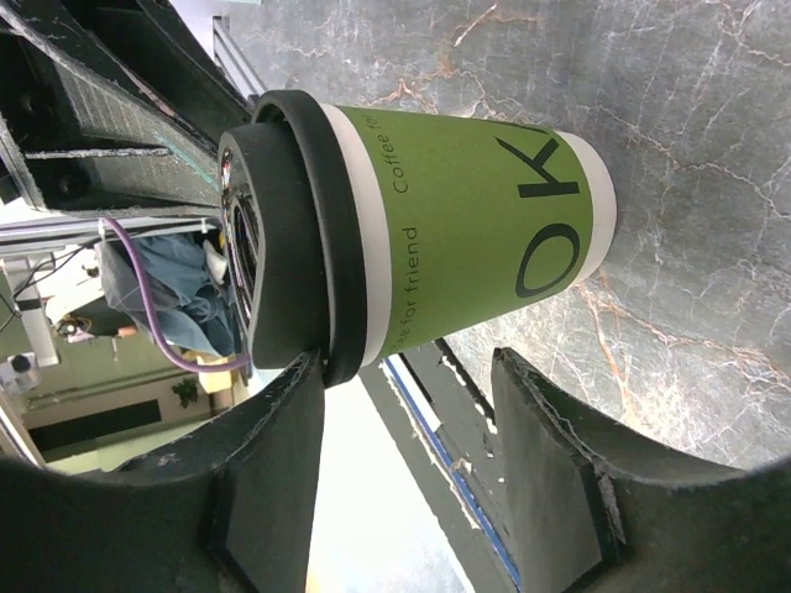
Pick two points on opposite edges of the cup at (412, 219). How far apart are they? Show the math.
Actual span ≈ 7.1 cm
Opposite edges: (393, 353), (428, 115)
Apparent span = √((428 − 393)² + (353 − 115)²) = 241 px
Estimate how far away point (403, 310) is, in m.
0.14
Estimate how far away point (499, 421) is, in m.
0.13
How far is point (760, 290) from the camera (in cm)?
14.8
